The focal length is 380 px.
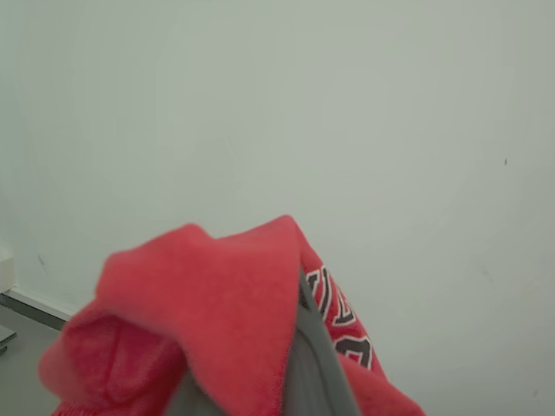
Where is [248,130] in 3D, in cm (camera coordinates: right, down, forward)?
(-5.1, -13.0, 63.2)

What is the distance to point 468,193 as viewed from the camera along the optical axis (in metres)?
0.542

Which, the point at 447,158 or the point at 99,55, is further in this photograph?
the point at 99,55

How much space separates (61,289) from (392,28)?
2.946ft

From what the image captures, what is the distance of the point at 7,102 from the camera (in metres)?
0.800

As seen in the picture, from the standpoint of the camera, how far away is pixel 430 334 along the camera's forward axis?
61.2 cm

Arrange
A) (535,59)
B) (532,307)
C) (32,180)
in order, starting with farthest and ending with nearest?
(32,180), (532,307), (535,59)

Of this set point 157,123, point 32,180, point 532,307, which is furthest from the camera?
point 32,180

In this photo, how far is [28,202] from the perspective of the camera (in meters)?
0.857

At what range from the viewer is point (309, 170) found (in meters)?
0.613

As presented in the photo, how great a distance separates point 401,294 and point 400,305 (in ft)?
0.065

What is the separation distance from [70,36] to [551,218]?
0.856 metres

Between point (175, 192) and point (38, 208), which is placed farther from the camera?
point (38, 208)

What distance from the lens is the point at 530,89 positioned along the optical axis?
19.19 inches

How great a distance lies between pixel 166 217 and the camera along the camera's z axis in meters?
0.732

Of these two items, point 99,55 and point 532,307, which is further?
point 99,55

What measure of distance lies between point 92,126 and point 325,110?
1.529 ft

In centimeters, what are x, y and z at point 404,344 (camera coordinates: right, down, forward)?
(21.6, 23.3, 63.1)

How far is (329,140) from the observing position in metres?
0.591

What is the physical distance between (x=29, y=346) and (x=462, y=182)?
3.243ft

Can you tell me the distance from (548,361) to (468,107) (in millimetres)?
405

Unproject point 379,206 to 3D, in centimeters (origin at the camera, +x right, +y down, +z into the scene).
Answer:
(15.7, -0.2, 58.9)

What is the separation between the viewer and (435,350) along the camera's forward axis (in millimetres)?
616
